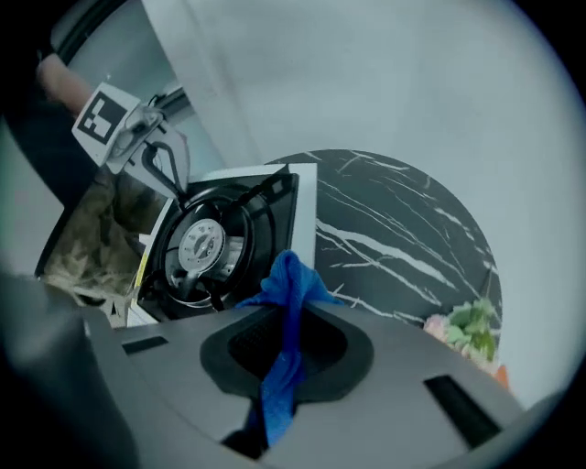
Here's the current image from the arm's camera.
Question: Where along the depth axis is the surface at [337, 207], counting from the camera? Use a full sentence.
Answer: The distance from the camera to the surface at [337, 207] is 24.1 centimetres.

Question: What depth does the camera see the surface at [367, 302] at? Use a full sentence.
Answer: From where the picture was taken, the surface at [367, 302] is about 17.0 centimetres away.

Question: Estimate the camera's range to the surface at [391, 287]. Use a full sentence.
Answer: Seen from the camera, the surface at [391, 287] lies at a depth of 17.3 centimetres.

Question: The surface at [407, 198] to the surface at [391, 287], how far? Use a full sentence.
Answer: In the real scene, the surface at [407, 198] and the surface at [391, 287] are separated by 18.3 centimetres, point to point.

